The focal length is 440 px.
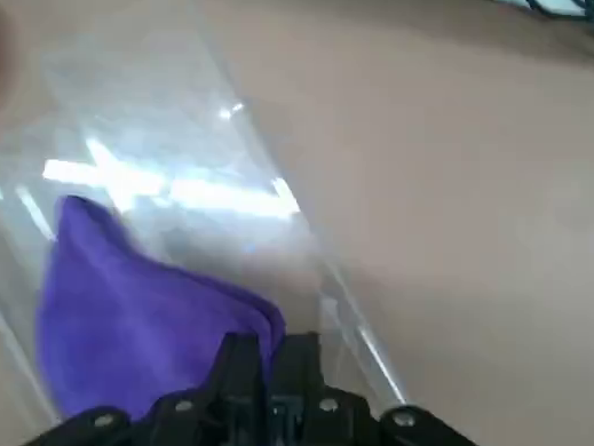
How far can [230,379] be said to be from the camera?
118mm

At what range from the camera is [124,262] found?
217 millimetres

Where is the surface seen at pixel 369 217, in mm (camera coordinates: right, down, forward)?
(59, -4, 365)

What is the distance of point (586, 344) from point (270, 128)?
1.065ft

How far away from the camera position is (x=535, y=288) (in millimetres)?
372

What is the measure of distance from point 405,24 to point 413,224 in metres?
0.169

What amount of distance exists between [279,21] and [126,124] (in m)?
0.151

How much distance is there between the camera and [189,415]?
101 mm

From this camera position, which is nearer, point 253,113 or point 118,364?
point 118,364

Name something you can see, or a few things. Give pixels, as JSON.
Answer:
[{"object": "towel", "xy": [148, 324]}]

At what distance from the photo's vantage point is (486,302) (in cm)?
36.9

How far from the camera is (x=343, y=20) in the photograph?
0.367 m

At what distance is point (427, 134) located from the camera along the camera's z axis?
36.9 centimetres

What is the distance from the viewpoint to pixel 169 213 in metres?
0.355

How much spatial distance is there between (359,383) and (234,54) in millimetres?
288

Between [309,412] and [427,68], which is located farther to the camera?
[427,68]

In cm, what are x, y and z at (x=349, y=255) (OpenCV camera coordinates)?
(4.3, 2.7, 36.3)

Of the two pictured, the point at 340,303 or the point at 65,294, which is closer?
the point at 65,294
